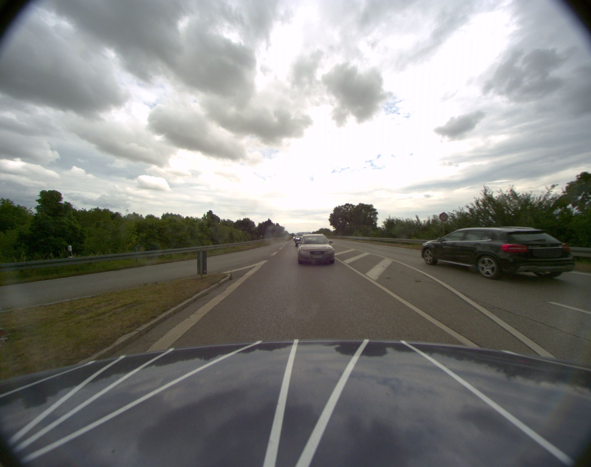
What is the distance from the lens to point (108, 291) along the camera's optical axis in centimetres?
653

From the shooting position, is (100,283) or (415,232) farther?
(415,232)

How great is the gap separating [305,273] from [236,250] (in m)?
13.0

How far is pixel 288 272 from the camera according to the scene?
881cm

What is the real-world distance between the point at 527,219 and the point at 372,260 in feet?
24.1

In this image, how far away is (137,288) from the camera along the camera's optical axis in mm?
6766

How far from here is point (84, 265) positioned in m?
9.73

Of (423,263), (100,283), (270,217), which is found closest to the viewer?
(100,283)

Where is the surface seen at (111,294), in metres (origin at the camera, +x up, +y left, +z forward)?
(-1.73, 5.45, 6.10)

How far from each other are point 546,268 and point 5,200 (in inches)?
2343

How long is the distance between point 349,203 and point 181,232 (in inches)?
1758

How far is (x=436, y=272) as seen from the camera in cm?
774

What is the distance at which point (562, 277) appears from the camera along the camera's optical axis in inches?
171

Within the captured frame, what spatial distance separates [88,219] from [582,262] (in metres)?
73.3

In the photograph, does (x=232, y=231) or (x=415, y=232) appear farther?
(x=232, y=231)

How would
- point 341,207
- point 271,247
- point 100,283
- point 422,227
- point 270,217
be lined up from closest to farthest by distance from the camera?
point 100,283, point 422,227, point 271,247, point 341,207, point 270,217

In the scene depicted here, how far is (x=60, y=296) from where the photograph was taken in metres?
6.19

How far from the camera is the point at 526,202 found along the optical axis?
11343mm

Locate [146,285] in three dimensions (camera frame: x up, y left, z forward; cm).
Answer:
(-171, 515, 710)

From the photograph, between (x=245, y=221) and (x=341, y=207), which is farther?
(x=245, y=221)

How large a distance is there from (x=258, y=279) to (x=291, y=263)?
3.91 meters

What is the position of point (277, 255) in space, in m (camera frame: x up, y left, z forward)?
(-1.46, 1.43, 15.60)

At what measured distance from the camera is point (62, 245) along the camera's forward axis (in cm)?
1670
